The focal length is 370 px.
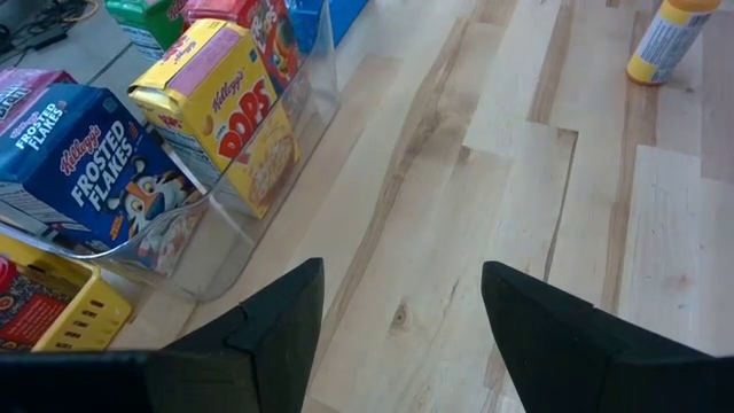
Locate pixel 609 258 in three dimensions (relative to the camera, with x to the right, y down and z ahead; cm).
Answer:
(16.4, 3.3, 25.3)

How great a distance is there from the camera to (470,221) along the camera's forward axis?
28.0 cm

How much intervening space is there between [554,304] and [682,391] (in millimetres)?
30

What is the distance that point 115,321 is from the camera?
256 millimetres

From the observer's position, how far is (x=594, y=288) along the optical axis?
0.243m

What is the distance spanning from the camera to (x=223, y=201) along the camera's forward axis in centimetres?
28.4

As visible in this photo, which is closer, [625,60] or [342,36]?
[625,60]

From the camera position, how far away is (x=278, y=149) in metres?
0.290

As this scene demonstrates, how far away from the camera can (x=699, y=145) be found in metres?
0.291

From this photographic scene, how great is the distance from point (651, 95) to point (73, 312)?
0.466 metres

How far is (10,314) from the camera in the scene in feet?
0.703

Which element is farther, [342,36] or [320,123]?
[342,36]

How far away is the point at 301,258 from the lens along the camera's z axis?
11.06 inches

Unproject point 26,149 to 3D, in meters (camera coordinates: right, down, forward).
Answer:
(-0.174, -0.031, 0.185)

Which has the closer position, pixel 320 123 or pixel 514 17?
pixel 320 123

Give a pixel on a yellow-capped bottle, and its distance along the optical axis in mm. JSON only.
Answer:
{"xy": [672, 41], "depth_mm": 294}

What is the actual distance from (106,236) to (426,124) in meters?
0.257

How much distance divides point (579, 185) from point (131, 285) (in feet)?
1.164
